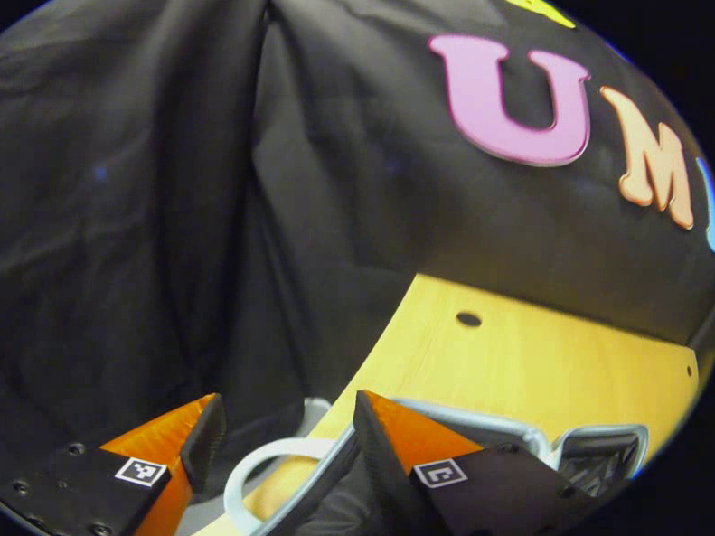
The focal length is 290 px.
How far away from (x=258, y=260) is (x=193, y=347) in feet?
0.91

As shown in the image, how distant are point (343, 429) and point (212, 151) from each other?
22.73 inches

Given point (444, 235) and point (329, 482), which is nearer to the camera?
point (329, 482)

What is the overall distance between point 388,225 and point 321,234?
0.519ft

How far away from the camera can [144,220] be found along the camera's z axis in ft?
1.24

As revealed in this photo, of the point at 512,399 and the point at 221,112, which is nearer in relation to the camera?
the point at 512,399

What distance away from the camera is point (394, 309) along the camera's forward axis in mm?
746

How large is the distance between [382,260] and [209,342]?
0.46 m

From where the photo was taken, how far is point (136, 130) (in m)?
0.33

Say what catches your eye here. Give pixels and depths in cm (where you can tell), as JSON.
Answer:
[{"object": "suitcase", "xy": [530, 443]}, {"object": "wooden table", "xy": [530, 365], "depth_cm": 40.0}]

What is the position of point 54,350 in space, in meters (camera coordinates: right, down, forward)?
(-0.469, 0.147, 0.246)

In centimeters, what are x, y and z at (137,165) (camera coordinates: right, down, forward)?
(-34.7, -20.2, 34.6)

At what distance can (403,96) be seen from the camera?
0.47 metres

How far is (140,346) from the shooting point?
39.4cm

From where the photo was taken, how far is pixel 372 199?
0.62 meters

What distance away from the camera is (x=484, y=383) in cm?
37.0

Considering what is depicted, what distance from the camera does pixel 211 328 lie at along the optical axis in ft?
1.82

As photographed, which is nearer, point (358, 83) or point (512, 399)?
point (512, 399)
